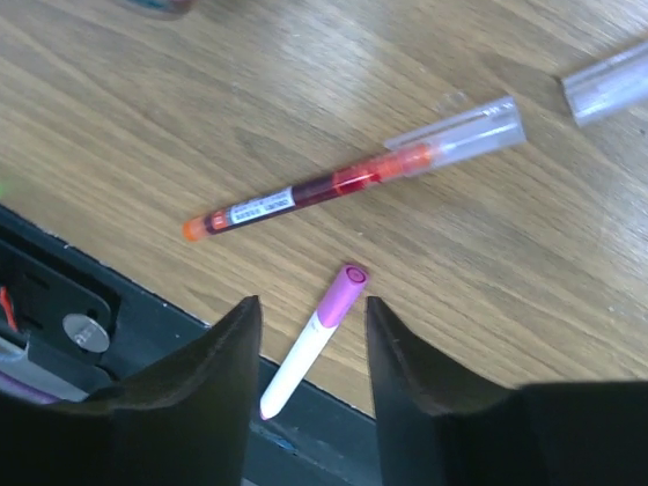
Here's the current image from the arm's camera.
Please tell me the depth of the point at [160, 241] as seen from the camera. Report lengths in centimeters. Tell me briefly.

The distance between the lens and the point at [160, 241] is 21.9 cm.

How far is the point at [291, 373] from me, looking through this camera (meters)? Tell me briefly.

The point at [291, 373] lies at roughly 0.235 m from the camera.

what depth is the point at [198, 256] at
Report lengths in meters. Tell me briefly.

The point at [198, 256] sits 0.218 m from the camera.

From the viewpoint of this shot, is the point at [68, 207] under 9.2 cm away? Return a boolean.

False

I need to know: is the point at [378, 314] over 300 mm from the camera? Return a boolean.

False

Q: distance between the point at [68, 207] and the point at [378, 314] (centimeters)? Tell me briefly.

The 3D distance between the point at [68, 207] and the point at [378, 314] comes to 17.7 cm.

